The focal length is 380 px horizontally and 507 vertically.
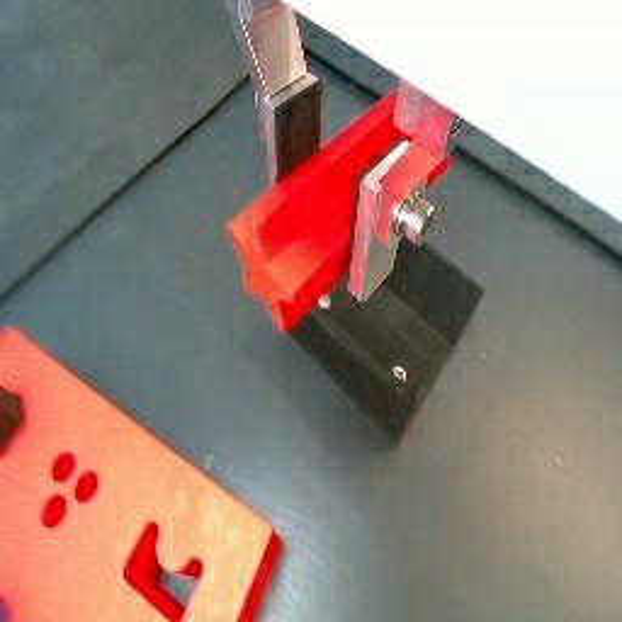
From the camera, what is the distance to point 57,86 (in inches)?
13.99

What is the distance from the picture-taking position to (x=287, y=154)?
140mm

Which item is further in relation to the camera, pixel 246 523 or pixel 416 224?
pixel 246 523

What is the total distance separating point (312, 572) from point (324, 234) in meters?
0.190

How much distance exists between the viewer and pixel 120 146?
387 mm

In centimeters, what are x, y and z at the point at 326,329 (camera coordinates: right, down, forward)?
(1.6, 0.8, 25.7)

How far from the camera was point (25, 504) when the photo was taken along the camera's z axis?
0.759 ft

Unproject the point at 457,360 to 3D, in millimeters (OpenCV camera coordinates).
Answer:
(123, 28, 302)

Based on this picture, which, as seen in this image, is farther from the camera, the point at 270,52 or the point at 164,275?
the point at 164,275

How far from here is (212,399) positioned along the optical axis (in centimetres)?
30.3

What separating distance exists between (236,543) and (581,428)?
25.1 cm

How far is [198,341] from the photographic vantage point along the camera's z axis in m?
0.324

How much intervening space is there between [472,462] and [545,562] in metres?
0.061

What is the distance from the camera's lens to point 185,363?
31.7 cm

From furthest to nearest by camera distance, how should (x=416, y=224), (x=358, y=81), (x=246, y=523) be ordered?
(x=358, y=81), (x=246, y=523), (x=416, y=224)

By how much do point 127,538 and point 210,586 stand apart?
0.180ft

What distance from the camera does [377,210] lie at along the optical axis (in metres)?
0.115

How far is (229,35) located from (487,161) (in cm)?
29.9

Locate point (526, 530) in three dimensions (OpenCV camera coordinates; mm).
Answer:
(149, 109, 252)

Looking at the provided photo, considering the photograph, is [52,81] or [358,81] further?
[358,81]

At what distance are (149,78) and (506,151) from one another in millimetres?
362

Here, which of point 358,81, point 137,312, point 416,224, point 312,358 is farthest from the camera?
point 358,81

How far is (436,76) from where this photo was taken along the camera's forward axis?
7.4cm
